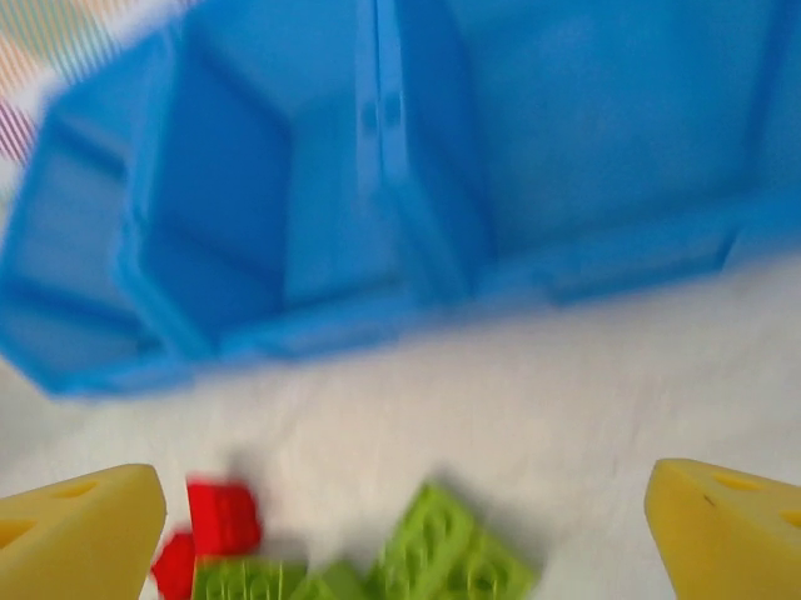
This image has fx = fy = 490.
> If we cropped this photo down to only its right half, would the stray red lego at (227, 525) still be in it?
no
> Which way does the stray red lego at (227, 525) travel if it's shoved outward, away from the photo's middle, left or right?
left
